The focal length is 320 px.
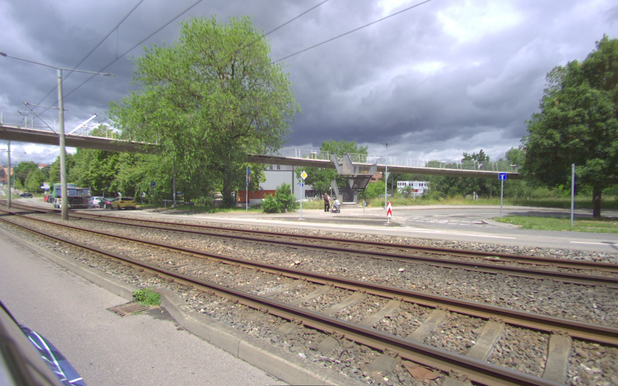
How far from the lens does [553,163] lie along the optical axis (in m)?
20.8

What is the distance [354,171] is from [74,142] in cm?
2803

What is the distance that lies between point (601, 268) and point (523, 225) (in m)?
14.4

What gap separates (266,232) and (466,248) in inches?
261

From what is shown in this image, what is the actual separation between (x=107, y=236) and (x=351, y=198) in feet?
86.5

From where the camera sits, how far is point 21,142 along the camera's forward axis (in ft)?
94.1

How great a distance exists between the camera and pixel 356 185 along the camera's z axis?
3483cm

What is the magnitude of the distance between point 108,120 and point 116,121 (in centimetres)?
146

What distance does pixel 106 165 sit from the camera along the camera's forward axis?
164ft

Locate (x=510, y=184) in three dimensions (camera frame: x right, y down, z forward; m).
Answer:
(37.58, -1.29, 58.34)

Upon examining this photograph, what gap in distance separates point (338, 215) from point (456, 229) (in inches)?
530

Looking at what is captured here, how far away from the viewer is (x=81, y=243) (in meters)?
11.5

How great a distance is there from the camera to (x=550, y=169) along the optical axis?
23320 mm

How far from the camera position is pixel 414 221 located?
65.6 feet

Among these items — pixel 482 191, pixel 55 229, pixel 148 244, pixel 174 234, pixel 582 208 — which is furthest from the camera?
pixel 482 191

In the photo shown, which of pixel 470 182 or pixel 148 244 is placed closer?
pixel 148 244

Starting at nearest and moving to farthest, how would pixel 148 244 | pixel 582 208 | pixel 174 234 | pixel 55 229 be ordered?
pixel 148 244, pixel 174 234, pixel 55 229, pixel 582 208

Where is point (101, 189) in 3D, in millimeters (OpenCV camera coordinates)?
(-31378, -376, 49713)

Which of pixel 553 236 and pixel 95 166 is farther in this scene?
pixel 95 166

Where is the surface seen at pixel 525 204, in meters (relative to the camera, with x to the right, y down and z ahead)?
(23.22, 1.25, 33.64)

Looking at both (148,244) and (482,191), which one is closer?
(148,244)

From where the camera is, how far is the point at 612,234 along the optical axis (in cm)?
1231

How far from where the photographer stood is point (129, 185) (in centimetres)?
4234
